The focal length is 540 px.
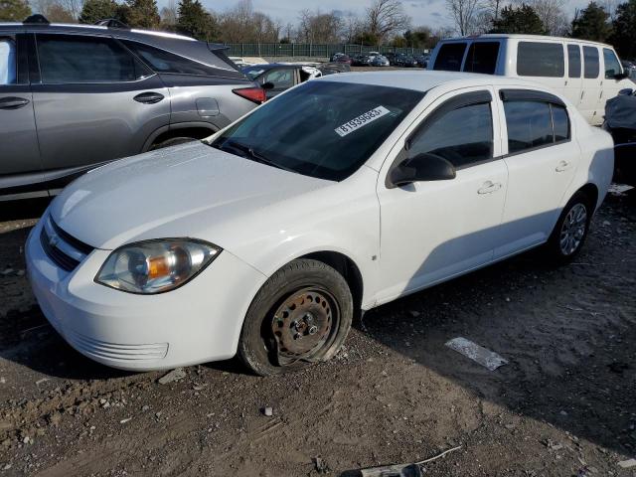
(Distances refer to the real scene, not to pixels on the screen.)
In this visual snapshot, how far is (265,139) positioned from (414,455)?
87.1 inches

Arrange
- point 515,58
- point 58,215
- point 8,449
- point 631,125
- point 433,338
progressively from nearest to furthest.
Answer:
point 8,449 → point 58,215 → point 433,338 → point 631,125 → point 515,58

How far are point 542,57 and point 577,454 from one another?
8771 mm

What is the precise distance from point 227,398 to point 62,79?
11.7 ft

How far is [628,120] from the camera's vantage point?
6848 mm

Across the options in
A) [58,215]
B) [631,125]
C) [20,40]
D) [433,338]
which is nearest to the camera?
[58,215]

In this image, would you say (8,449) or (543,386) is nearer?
(8,449)

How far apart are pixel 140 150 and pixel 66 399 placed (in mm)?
2910

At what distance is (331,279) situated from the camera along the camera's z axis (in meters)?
3.01

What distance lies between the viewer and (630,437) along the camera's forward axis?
2766 millimetres

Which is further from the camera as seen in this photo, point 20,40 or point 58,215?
point 20,40

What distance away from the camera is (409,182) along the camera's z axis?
321 centimetres

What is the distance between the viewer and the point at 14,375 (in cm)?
299

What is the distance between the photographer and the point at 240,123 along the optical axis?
4156 millimetres

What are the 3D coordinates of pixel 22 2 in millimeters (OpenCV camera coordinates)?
(-25677, -20498, 47156)

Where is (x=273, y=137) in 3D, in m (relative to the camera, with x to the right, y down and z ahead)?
(-0.30, -0.69, 3.70)

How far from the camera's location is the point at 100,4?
5906 centimetres

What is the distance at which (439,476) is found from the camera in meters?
2.45

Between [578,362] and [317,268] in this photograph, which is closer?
[317,268]

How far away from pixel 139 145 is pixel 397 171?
296 centimetres

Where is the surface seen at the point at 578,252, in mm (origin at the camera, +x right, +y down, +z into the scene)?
(2481, 137, 5164)

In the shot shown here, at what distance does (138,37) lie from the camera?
529 centimetres

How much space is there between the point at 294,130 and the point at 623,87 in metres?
11.1
